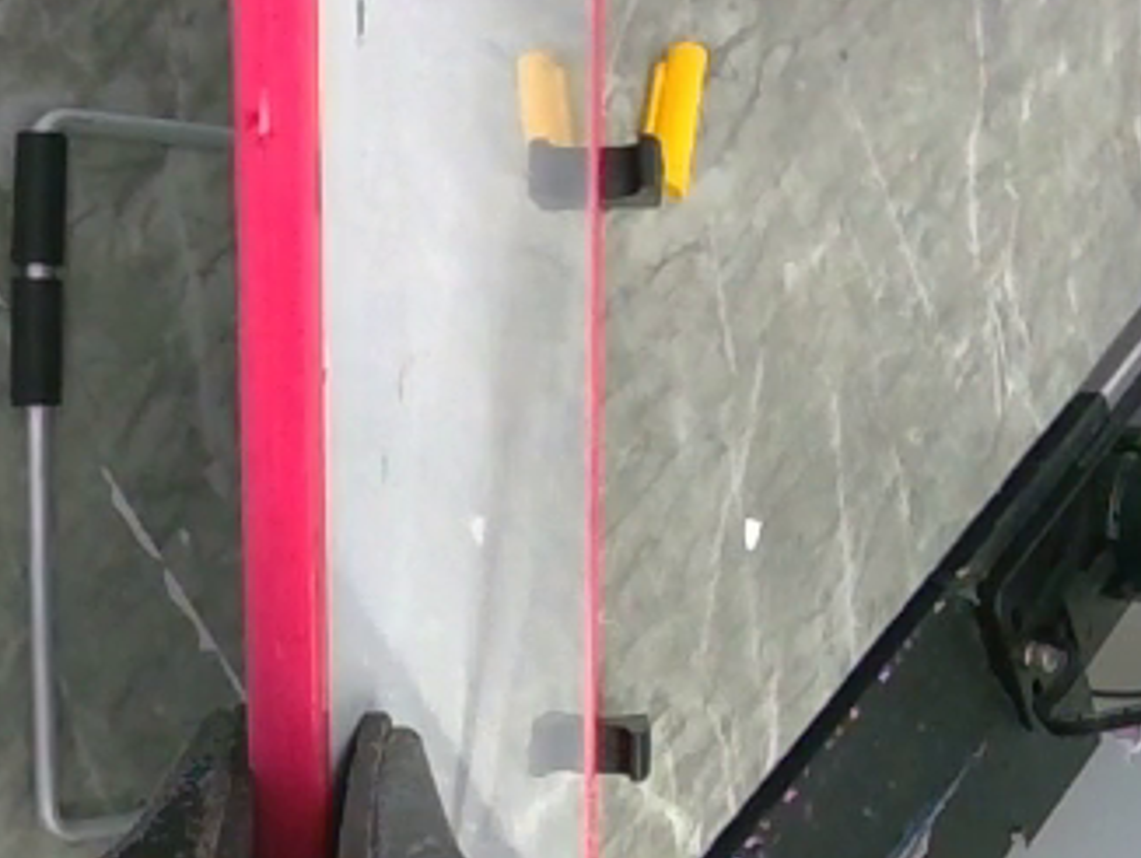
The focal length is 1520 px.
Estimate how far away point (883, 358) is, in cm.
50.4
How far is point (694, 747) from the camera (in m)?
0.461
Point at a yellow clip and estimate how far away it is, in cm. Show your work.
Pixel: (680, 75)
Edge pixels: (661, 190), (682, 44)
Size in pixels = √((682 − 661)² + (190 − 44)²) = 148 px
Physical size ≈ 4.1 cm
Distance from the camera = focal length × physical size ÷ size in pixels = 1520 × 4.1 ÷ 148 = 42.1 cm
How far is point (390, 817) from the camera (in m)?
0.113
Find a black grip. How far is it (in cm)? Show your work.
Pixel: (43, 148)
Edge pixels: (38, 131), (38, 404)
Size in pixels = 404 − 131 = 273 px
Physical size ≈ 5.5 cm
Distance from the camera = focal length × physical size ÷ size in pixels = 1520 × 5.5 ÷ 273 = 30.6 cm
